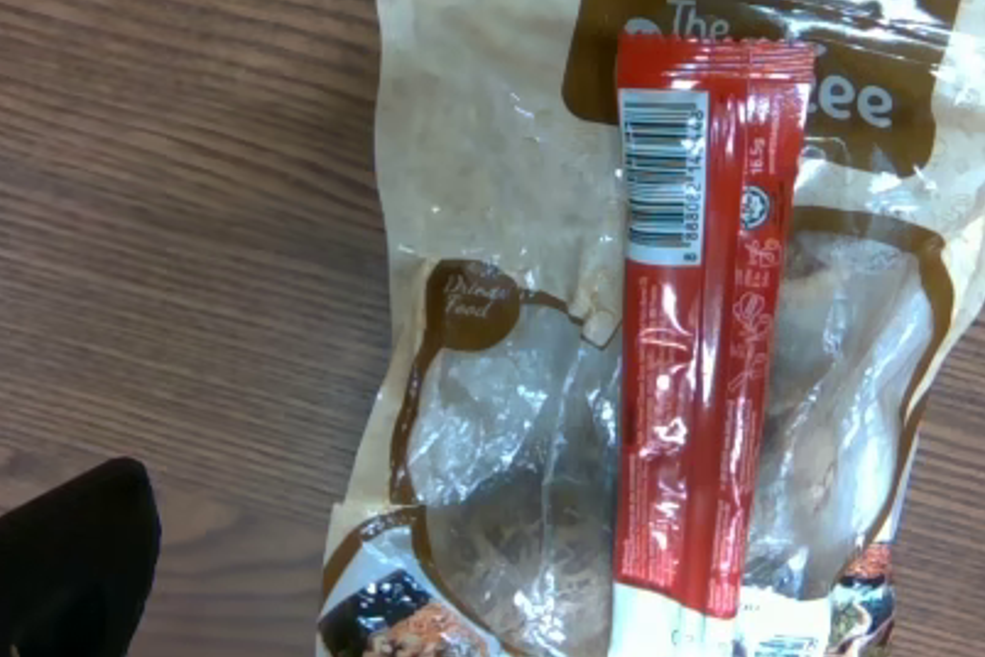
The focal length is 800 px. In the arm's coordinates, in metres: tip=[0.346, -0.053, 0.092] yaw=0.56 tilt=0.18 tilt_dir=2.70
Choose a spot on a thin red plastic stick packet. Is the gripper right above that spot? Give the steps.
Thin red plastic stick packet: pixel (714, 94)
Where the gripper would land: (591, 284)
Error right in the picture: about 0.021 m
Error up in the picture: about 0.040 m
Picture right, in the arm's axes = (cos(yaw), sin(yaw)) = (cos(0.56), sin(0.56)) = (0.847, 0.531)
Picture up, in the arm's axes = (-sin(yaw), cos(yaw)) = (-0.531, 0.847)
Move = error right * picture right + error up * picture up = 0.021 * (0.847, 0.531) + 0.040 * (-0.531, 0.847) = (-0.003, 0.045) m
Target = tip + move = (0.346, -0.053) + (-0.003, 0.045) = (0.343, -0.008) m
Distance to move = sqrt((-0.003)^2 + 0.045^2) = 0.045 m
Lined up (within 0.02 m)? 0.045 >= 0.02, so no
